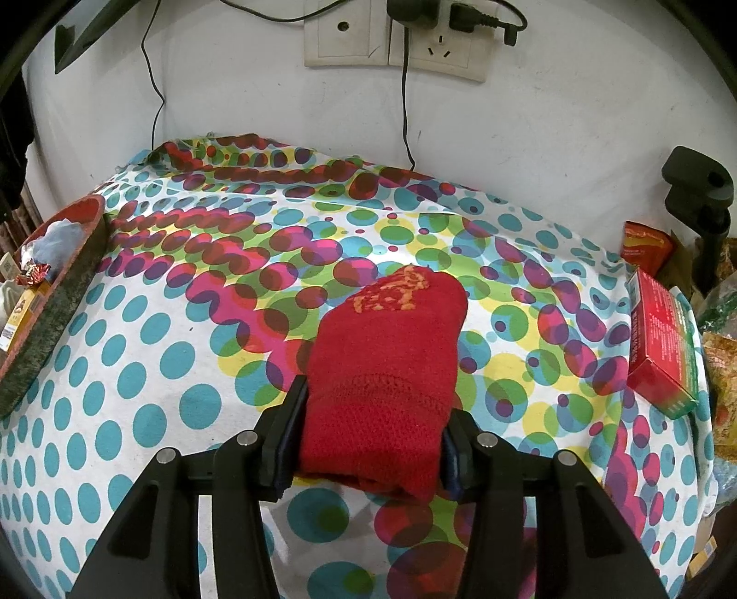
How distant is the cloth at (138, 369) from the surface at (271, 186)? Answer in centimetres. -> 20 cm
Looking at this photo, what's the depth of the surface at (547, 420)? Answer in centimetres. -> 12 cm
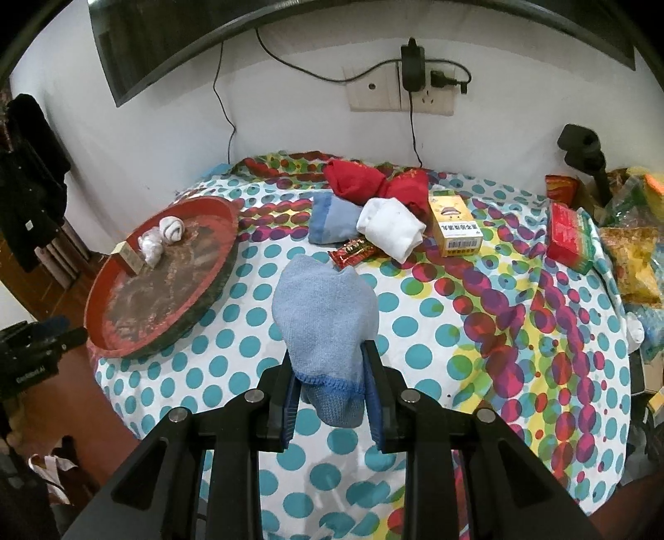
How distant is the white sock at (390, 229) from the grey rolled sock at (171, 229)? Answer in centimetres. -> 36 cm
Looking at this photo, what's the depth of the small red-and-cream box at (130, 256)? Answer in centimetres. -> 34 cm
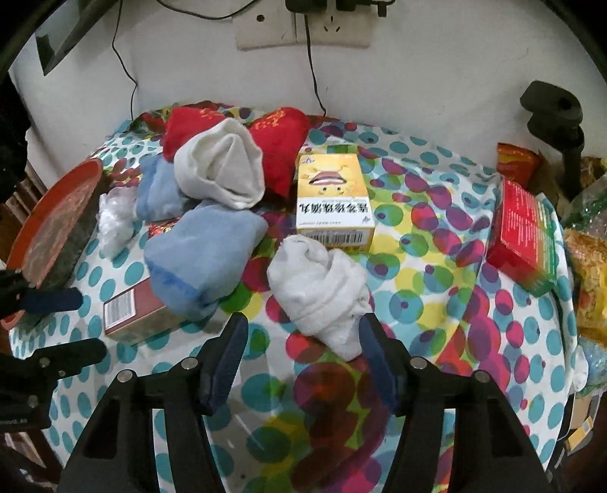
How distant is the blue sock at (201, 258) from the larger white roll at (224, 171)? Answer in centimetres. -> 5 cm
Looking at this photo, what's the depth of the rolled white sock at (323, 292)? Answer in centimetres. -> 11 cm
